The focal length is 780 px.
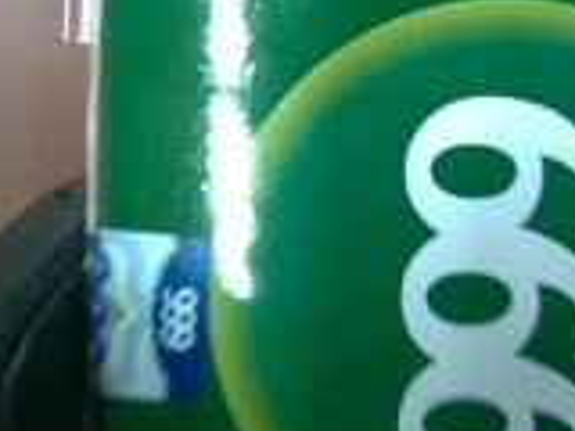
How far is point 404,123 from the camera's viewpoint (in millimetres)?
71

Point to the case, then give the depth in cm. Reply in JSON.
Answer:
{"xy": [339, 16], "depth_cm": 7.1}

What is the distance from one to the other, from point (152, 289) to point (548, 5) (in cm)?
4.5

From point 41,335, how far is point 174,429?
0.049 ft

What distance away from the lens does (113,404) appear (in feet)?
0.254

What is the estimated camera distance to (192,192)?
74 millimetres

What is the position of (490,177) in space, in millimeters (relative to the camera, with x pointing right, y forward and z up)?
(19, 70, 3)

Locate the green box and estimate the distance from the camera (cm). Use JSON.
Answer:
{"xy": [486, 217], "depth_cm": 7.1}

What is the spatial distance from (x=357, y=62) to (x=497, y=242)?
0.021 metres

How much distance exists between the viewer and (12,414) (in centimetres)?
7.1

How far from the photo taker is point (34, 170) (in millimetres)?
200

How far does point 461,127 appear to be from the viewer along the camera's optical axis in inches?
2.76

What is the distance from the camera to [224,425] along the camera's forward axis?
76 millimetres

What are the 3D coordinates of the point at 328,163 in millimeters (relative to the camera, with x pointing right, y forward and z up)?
(4, 72, 5)

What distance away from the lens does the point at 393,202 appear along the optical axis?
0.072 metres

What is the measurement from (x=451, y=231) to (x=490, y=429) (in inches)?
0.74
